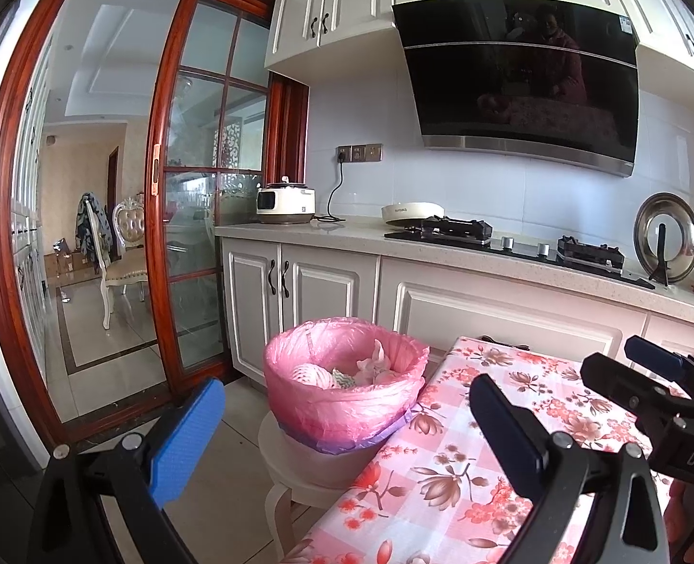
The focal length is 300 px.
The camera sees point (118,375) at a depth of 51.2 in.
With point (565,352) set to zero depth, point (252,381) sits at 35.0 in.
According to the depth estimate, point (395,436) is 14.0 in from the camera.
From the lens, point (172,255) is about 46.9 in away.
